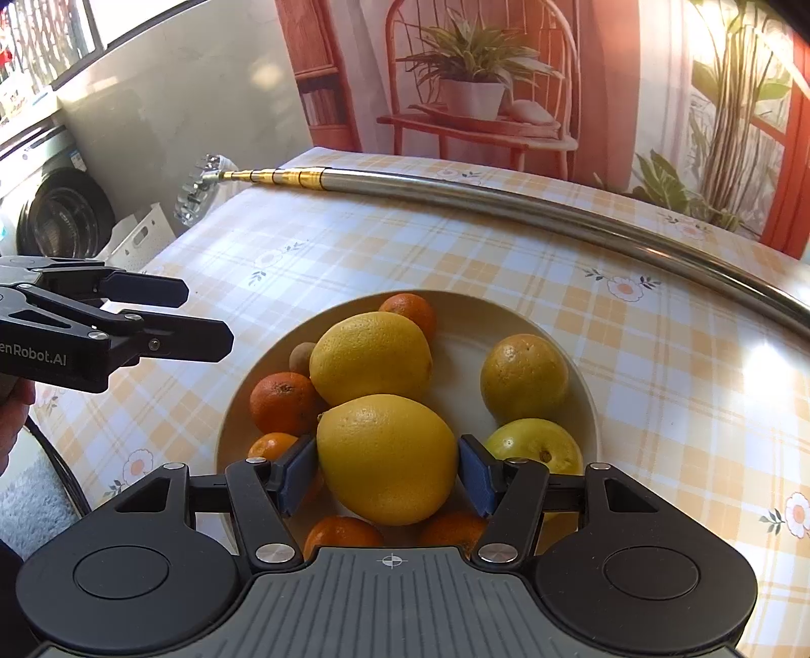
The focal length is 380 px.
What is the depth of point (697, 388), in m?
0.185
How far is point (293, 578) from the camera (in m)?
0.051
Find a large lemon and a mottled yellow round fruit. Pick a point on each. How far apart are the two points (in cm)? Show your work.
Large lemon: at (386, 453), depth ≈ 11.6 cm
Mottled yellow round fruit: at (524, 373), depth ≈ 16.8 cm
Difference across the image ≈ 6.7 cm
Depth difference = 16.8 - 11.6 = 5.2 cm
Straight-line distance = √(difference across the image² + depth difference²) = √(6.7² + 5.2²) = 8.5 cm
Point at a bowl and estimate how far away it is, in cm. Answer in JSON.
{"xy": [471, 325], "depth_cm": 23.0}
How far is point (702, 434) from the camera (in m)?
0.165
